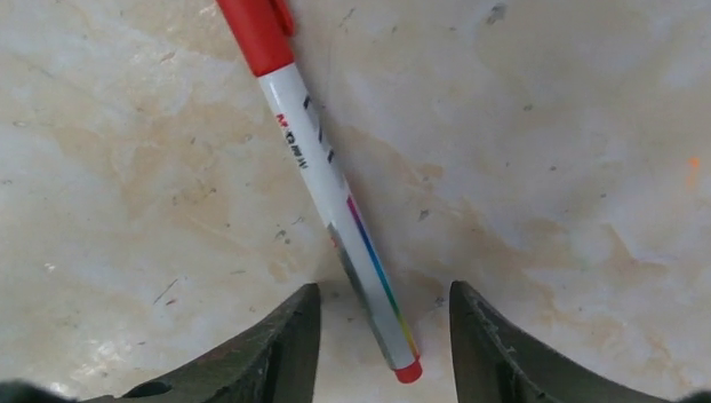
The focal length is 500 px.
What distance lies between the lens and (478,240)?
0.476 feet

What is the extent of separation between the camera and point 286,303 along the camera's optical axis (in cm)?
12.2

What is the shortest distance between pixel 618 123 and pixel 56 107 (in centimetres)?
15.0

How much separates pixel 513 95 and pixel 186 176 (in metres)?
0.09

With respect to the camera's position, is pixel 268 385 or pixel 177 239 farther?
pixel 177 239

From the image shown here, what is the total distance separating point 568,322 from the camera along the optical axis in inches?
6.07

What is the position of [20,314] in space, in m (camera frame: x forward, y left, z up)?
(0.155, 0.101, -0.034)

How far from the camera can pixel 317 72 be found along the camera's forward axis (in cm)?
13.0

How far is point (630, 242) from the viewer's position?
14.4cm

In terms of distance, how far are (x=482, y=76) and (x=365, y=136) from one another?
0.04 m

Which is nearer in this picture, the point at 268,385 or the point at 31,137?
the point at 268,385

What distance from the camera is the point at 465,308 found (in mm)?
117

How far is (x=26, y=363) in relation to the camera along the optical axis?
16.1 centimetres

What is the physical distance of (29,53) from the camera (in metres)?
0.13

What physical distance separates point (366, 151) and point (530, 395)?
8.4 cm

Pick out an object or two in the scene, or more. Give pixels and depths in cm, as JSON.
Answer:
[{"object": "marker", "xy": [309, 142], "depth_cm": 12.8}]

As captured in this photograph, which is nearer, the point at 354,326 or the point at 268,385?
the point at 268,385

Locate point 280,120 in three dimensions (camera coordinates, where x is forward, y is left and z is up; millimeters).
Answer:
(125, 18, 20)
